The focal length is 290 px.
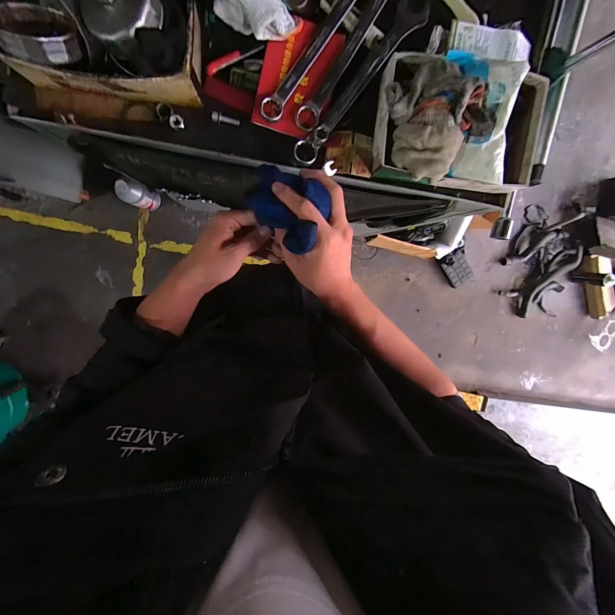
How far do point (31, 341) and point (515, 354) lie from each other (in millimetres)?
2445

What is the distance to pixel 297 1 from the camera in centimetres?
39.2

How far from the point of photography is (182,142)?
0.41 m

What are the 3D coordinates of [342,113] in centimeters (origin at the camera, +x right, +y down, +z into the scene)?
(5.0, -27.5, 41.0)

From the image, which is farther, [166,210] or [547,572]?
[166,210]

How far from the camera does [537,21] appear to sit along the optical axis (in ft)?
1.38

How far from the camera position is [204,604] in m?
0.13

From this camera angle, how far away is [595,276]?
149.3cm

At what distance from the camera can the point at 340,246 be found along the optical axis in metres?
0.33

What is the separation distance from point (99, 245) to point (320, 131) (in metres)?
1.35

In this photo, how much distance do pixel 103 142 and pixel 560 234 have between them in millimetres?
1976

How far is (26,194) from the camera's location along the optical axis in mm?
1264

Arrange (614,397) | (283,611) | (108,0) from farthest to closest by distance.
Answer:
(614,397) > (108,0) > (283,611)

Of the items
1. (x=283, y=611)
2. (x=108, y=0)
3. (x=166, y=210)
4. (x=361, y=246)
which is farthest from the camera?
(x=361, y=246)

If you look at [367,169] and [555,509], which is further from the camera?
[367,169]

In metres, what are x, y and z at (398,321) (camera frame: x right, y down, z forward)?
(0.486, 0.074, 1.541)

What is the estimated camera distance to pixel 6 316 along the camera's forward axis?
129.3 cm

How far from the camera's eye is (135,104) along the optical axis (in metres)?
0.39

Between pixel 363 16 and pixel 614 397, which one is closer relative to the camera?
pixel 363 16

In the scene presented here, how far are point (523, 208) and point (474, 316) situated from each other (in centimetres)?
62.3

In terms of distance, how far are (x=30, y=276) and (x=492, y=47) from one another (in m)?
1.78

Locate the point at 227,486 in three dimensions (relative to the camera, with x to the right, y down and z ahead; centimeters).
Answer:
(-4.2, 9.5, 15.3)

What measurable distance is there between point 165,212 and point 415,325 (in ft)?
4.41
